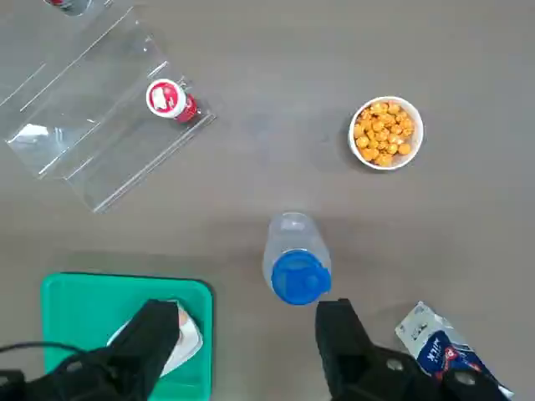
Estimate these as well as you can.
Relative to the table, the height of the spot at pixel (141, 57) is 0 mm.
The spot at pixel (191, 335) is 26 mm above the table.
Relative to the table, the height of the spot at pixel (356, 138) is 57 mm.
